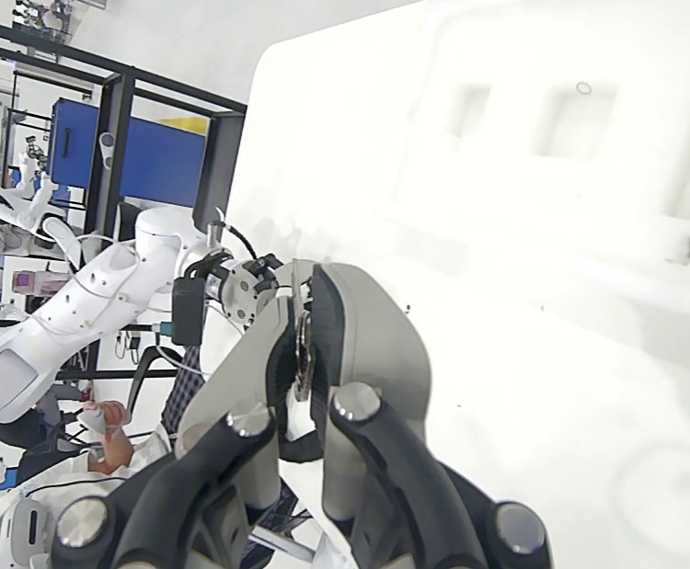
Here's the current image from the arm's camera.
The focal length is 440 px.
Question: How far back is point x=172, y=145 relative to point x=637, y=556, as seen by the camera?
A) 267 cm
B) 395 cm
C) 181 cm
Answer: C)

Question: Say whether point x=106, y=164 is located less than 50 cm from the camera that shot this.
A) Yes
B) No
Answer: B)

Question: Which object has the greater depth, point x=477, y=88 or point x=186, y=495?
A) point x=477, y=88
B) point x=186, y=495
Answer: A)

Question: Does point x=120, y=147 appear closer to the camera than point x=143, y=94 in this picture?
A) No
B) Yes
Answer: B)

